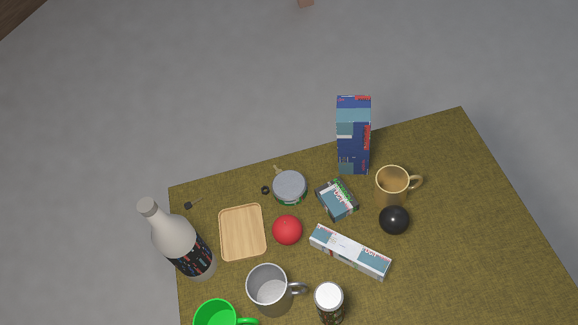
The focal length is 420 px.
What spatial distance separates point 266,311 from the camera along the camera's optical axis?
2.694 feet

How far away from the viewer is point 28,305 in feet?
5.921

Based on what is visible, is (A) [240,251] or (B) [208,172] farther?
(B) [208,172]

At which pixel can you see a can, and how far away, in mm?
(289, 187), 981 mm

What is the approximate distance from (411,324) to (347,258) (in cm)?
17.4

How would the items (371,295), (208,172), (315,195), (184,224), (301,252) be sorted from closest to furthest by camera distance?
(184,224) → (371,295) → (301,252) → (315,195) → (208,172)

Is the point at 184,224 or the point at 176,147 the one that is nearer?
the point at 184,224

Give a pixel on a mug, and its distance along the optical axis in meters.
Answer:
(271, 288), 0.890 meters

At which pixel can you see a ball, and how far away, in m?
(394, 220), 0.874 m

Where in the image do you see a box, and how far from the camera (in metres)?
(337, 199), 0.955 metres

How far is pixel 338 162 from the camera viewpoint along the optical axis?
0.980 metres

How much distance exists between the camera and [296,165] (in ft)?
3.459

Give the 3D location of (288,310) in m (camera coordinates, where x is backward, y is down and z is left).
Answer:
(-0.859, 0.303, 0.002)

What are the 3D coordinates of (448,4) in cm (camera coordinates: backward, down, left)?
(-248.5, -93.5, -94.6)

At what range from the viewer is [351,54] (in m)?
2.368

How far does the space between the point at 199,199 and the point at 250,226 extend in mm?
156

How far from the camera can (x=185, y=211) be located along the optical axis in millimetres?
1024

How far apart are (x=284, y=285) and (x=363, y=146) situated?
0.344 meters

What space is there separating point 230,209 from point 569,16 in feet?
7.605

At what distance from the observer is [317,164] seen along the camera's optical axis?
1.047 metres

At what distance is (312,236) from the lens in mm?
903
